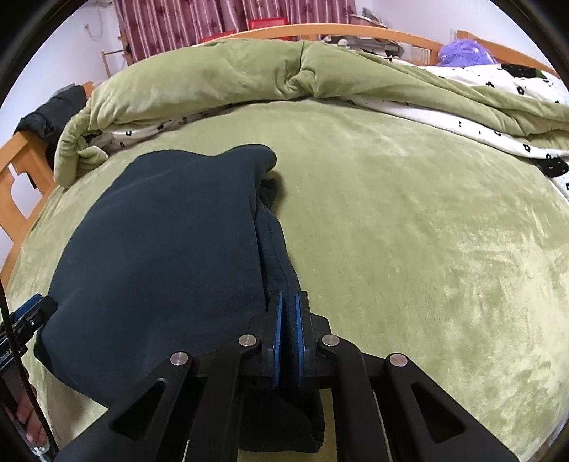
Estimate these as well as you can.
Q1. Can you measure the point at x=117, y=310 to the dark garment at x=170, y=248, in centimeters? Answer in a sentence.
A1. The distance separating the point at x=117, y=310 and the dark garment at x=170, y=248 is roughly 5.6 centimeters.

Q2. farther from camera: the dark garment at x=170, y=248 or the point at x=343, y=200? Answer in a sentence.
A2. In terms of distance to the camera, between the dark garment at x=170, y=248 and the point at x=343, y=200 the larger belongs to the point at x=343, y=200.

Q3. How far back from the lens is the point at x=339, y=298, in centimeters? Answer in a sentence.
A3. The z-distance from the camera to the point at x=339, y=298 is 15.9 centimeters.

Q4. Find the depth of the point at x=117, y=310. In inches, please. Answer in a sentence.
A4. Measured from the camera, the point at x=117, y=310 is 4.0 inches away.

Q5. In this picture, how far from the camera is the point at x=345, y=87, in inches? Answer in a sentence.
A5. The camera is separated from the point at x=345, y=87 by 15.4 inches.

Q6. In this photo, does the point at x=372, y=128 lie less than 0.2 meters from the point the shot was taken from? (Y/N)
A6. N

